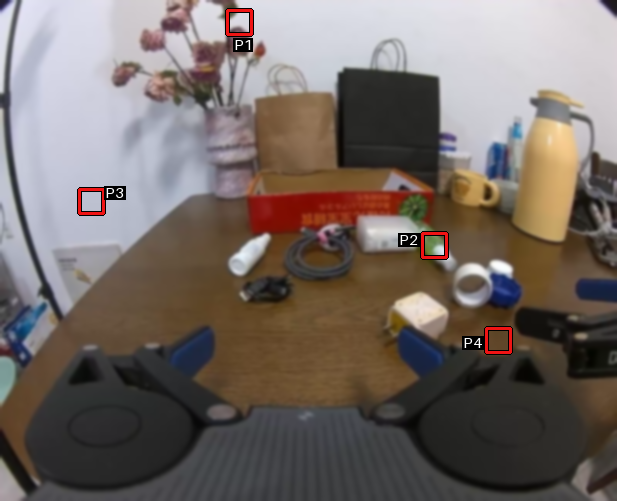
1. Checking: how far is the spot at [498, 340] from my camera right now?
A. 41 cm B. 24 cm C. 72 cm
B. 24 cm
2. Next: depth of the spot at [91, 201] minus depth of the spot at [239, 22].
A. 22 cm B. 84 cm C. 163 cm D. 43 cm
A. 22 cm
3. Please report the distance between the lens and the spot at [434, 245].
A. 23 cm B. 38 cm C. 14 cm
B. 38 cm
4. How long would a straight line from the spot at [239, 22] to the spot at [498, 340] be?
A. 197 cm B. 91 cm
B. 91 cm
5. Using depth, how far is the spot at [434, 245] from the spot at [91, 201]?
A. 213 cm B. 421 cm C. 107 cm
C. 107 cm
